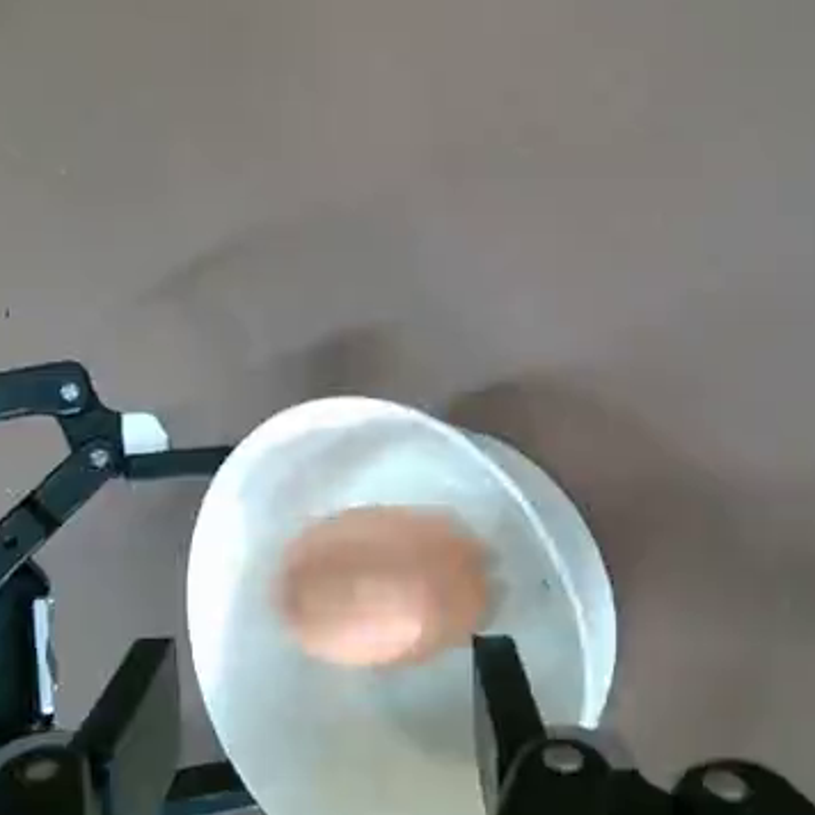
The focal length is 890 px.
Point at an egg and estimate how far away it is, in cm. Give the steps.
Position in the image: (376, 587)
Edges: (277, 600), (489, 573)
Apparent size = √((489 - 277)² + (600 - 573)²) = 214 px
Real size ≈ 5.4 cm
Distance from the camera = focal length × real size / apparent size = 890 × 5.4 / 214 = 22.5 cm
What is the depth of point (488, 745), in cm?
12.3
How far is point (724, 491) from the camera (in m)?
0.203
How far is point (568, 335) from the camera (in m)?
0.226
